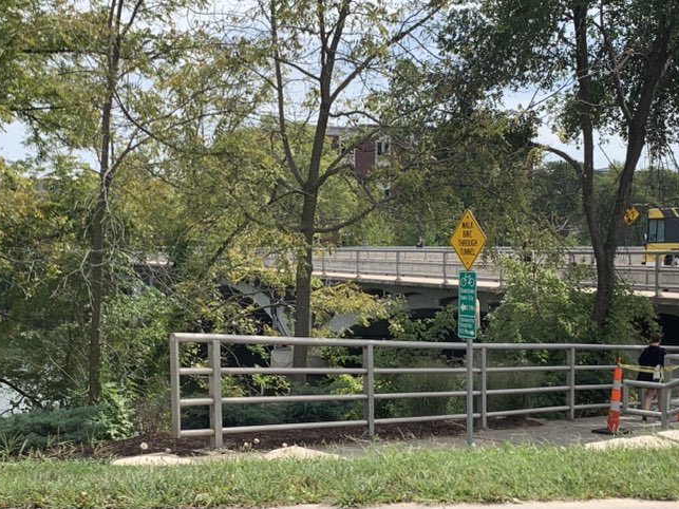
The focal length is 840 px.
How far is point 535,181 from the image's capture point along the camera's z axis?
15.8 meters

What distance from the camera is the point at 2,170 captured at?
1384 centimetres

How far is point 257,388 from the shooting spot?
1863cm

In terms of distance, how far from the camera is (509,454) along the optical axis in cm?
735

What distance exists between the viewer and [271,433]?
10043mm

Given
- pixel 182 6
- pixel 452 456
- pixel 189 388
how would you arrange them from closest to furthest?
pixel 452 456 → pixel 182 6 → pixel 189 388

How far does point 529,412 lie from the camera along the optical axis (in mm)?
12183

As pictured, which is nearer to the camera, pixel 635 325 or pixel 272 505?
pixel 272 505

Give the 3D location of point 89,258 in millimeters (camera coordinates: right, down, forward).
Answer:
(-3742, 55, 12587)

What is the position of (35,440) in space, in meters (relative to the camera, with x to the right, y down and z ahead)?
(-3.27, 2.00, 9.05)

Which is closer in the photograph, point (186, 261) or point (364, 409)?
point (364, 409)

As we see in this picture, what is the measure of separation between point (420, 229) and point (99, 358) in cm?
565

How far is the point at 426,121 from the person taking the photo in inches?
543

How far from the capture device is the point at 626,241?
20.4 meters

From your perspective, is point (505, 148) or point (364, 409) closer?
point (364, 409)

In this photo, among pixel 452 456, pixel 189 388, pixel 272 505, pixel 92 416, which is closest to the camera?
pixel 272 505

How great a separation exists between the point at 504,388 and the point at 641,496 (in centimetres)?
703

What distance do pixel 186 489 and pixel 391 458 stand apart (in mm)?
1835

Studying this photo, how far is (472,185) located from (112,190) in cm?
565

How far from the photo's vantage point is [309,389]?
1267cm

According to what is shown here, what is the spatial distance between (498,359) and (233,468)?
1027 centimetres

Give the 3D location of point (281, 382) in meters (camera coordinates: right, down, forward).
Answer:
(-1.11, 2.45, 16.05)

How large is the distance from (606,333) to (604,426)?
4598 millimetres
